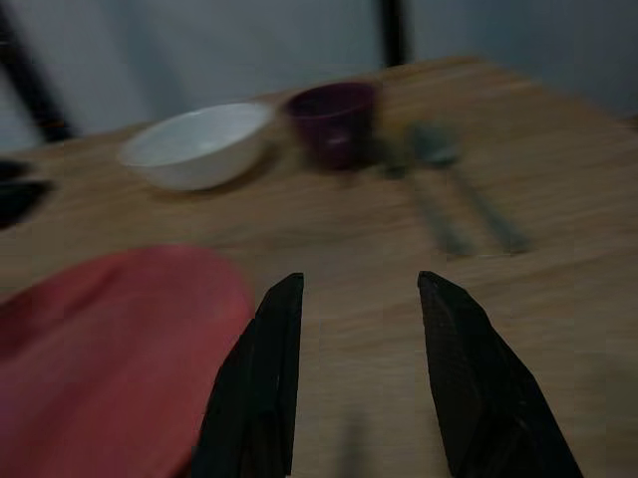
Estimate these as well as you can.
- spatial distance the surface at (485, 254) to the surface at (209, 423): 20.6 cm
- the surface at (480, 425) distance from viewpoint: 6.7 cm
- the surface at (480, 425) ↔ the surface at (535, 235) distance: 20.1 cm
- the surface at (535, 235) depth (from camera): 23.7 cm
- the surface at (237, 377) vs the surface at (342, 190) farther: the surface at (342, 190)
